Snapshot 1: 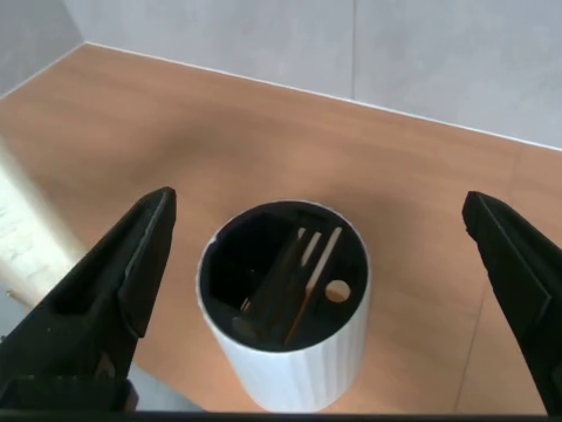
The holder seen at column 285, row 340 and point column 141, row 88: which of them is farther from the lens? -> Point column 141, row 88 lies farther out.
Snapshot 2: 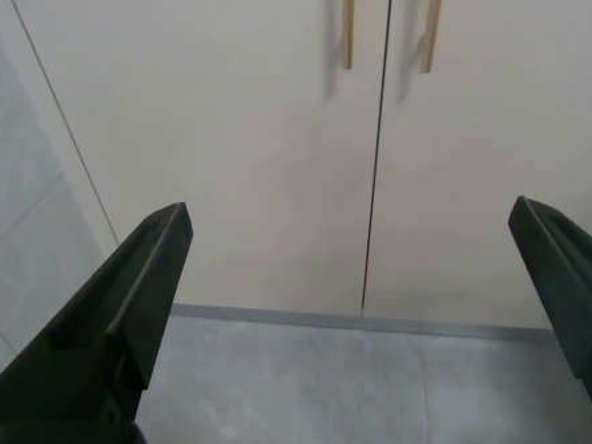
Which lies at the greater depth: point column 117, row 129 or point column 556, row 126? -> It's point column 117, row 129.
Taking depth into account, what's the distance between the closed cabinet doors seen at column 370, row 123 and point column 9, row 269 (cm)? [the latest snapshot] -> roughly 47.5 centimeters
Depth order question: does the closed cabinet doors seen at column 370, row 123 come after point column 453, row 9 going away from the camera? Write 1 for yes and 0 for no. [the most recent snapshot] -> 1
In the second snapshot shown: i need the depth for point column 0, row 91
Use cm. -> Point column 0, row 91 sits about 51.3 centimeters away.
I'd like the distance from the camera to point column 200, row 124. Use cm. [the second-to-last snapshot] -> That's 82.3 centimeters.
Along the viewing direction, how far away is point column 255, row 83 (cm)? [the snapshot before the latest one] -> Estimated at 83.6 centimeters.
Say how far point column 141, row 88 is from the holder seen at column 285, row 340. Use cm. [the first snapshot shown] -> Just about 79.9 centimeters.
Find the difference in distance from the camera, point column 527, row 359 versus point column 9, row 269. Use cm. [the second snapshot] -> Point column 527, row 359 is farther by 28.2 centimeters.
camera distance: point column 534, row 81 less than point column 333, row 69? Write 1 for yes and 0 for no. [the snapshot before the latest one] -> 1
